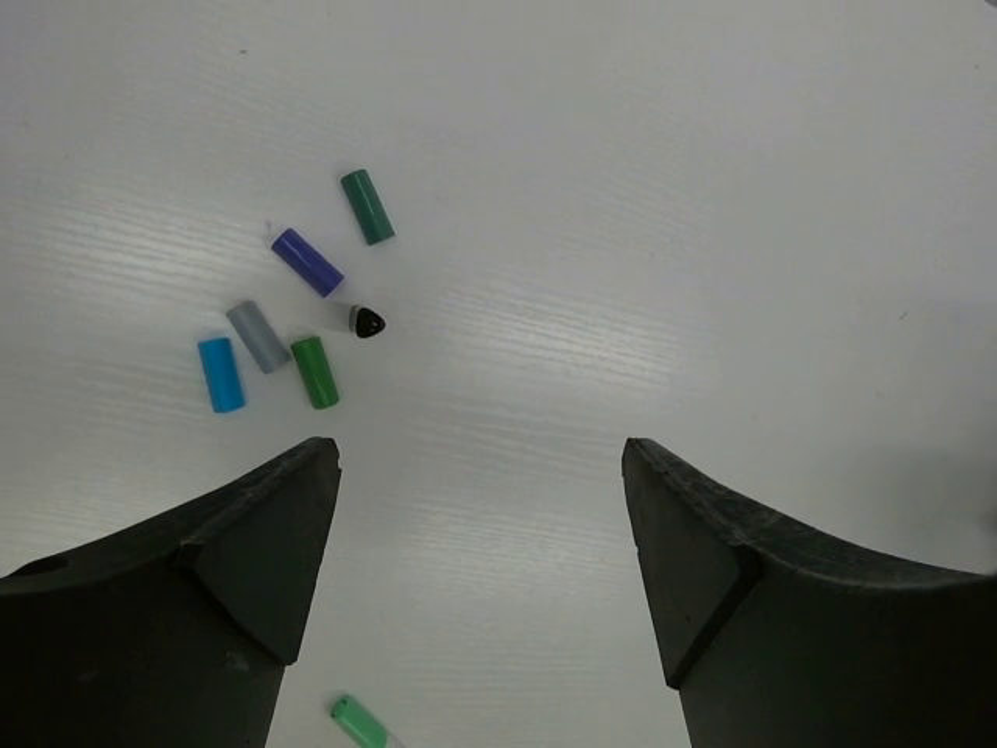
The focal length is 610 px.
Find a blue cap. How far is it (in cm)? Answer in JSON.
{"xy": [292, 248], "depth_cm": 24.8}
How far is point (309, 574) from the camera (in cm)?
12.9
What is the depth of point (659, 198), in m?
0.31
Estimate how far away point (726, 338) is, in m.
0.33
